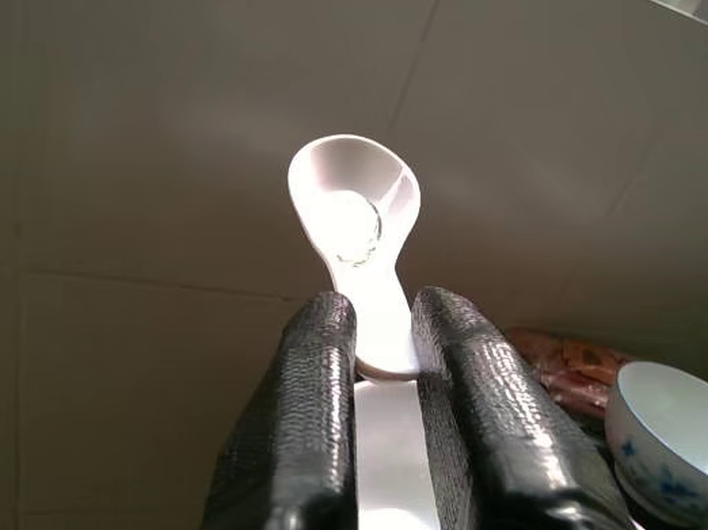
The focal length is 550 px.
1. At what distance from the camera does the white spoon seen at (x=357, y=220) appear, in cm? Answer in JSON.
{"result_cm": 16.1}
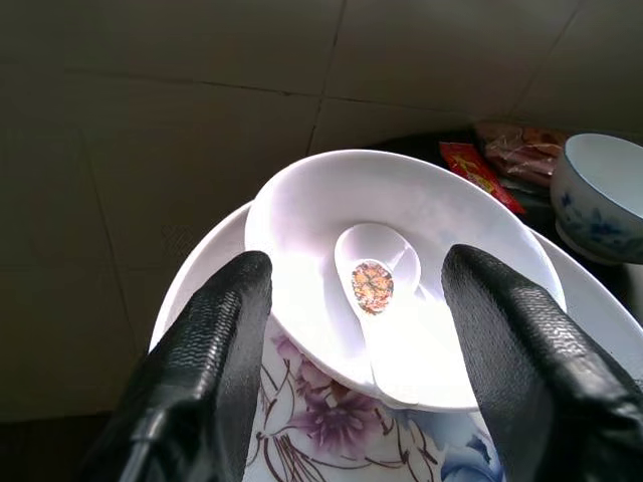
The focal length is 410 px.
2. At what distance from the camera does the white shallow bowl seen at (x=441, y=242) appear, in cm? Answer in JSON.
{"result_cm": 21.2}
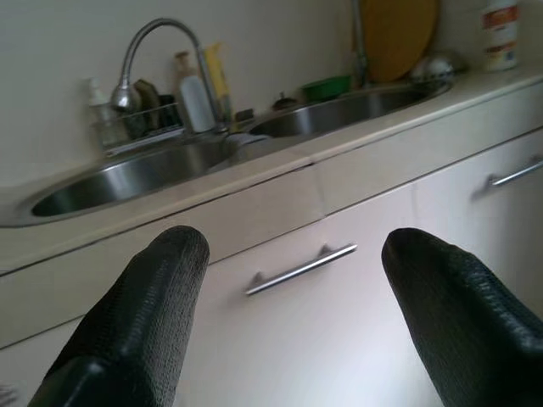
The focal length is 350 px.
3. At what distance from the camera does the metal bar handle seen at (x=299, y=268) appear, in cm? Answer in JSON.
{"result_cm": 40.9}
